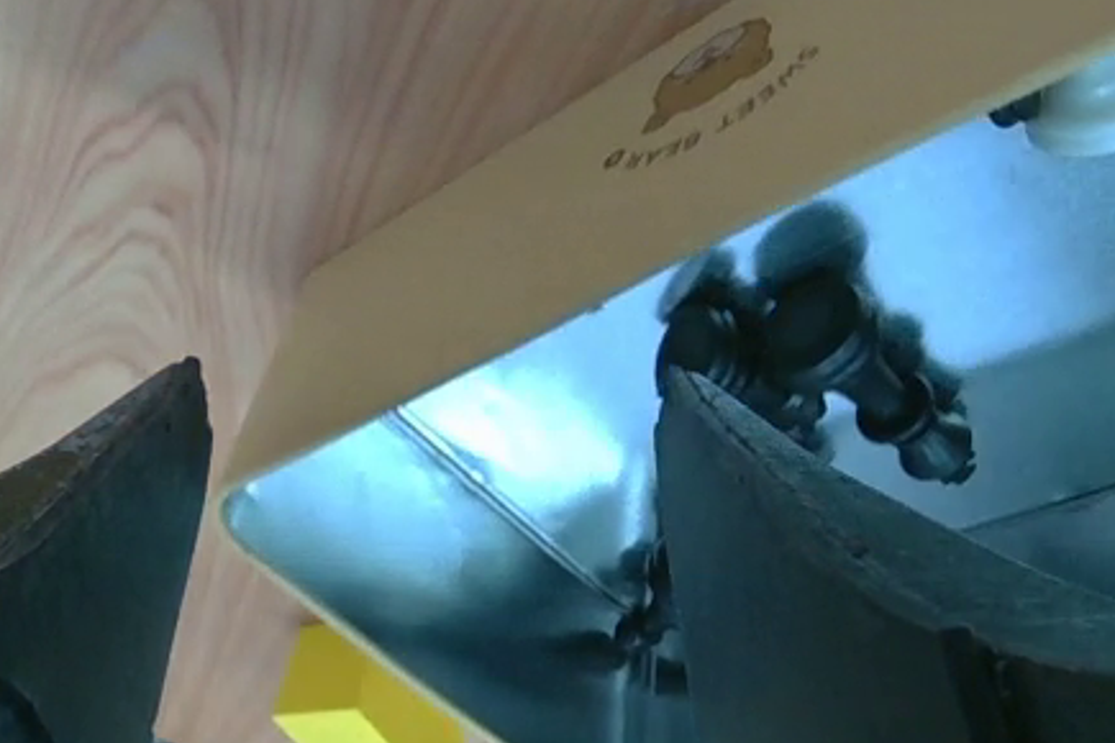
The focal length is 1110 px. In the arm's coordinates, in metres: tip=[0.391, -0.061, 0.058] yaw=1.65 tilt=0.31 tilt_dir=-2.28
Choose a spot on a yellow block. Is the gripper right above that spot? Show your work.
Yellow block: at (365, 726)
Spot straight below the gripper: (432, 388)
Offset right in the picture ≈ -0.019 m
Offset up in the picture ≈ -0.138 m
Picture right, in the arm's axes = (cos(yaw), sin(yaw)) = (cos(1.65), sin(1.65)) = (-0.079, 0.997)
Picture up, in the arm's axes = (-sin(yaw), cos(yaw)) = (-0.997, -0.079)
Move = offset right · picture right + offset up · picture up = -0.019 · (-0.079, 0.997) + (-0.138) · (-0.997, -0.079) = (0.139, -0.008) m
Goal = tip + move = (0.391, -0.061) + (0.139, -0.008) = (0.530, -0.069) m
Distance to move = √(0.139² + (-0.008)²) = 0.139 m
Lined up (within 0.02 m)? 0.139 ≥ 0.02, so no
